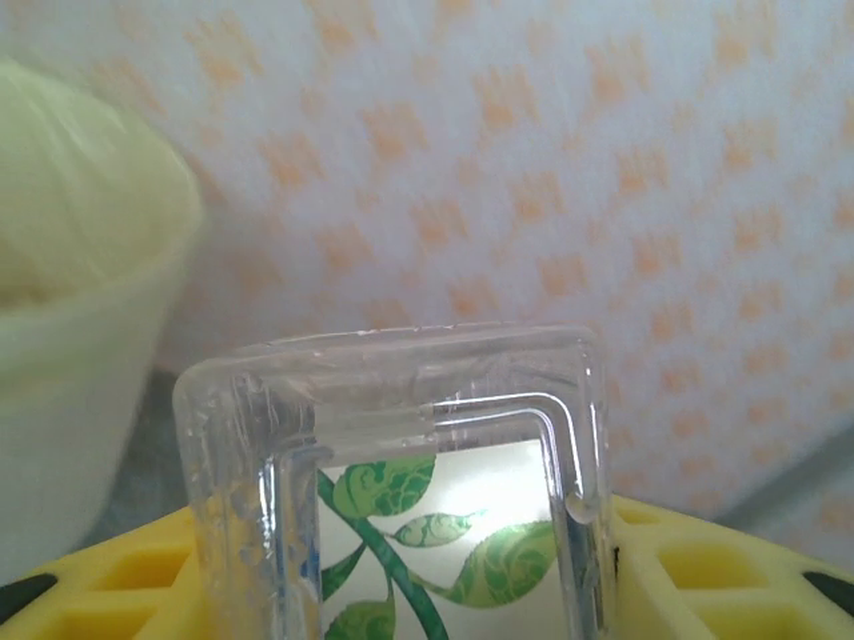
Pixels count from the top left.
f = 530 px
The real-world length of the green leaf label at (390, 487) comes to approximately 0.5 inches.
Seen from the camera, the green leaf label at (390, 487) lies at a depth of 2.7 inches.
